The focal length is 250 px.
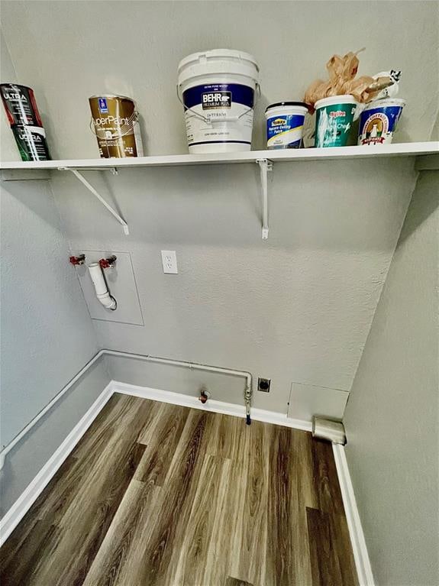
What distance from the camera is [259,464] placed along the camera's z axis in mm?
1331

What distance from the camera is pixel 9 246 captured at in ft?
3.50

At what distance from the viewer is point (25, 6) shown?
90cm

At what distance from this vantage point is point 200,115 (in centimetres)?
70

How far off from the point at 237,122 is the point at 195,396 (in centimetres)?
152

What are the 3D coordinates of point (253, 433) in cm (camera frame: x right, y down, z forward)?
(21, 84, 148)

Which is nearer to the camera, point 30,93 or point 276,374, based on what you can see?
point 30,93

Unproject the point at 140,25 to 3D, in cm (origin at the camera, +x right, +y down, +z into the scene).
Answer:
(-27, -92, 85)

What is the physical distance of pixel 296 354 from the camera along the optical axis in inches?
50.6

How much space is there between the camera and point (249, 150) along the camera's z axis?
75 cm

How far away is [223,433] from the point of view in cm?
149

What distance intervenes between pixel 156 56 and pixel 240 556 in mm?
1969

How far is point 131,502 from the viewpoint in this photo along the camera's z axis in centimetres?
121

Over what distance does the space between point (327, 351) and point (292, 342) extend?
6.8 inches

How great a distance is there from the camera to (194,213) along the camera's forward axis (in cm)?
109

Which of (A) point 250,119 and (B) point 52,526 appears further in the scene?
(B) point 52,526

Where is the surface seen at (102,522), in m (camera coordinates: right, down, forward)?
(-0.54, 1.06, 1.14)

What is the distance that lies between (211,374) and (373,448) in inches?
33.7

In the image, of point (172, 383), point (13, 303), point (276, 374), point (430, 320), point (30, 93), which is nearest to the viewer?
point (430, 320)

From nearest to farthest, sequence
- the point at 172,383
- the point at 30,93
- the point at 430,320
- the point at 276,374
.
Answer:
the point at 430,320 → the point at 30,93 → the point at 276,374 → the point at 172,383

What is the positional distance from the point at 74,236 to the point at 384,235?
1.45 metres

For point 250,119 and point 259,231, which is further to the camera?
point 259,231

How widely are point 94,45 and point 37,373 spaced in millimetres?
1425
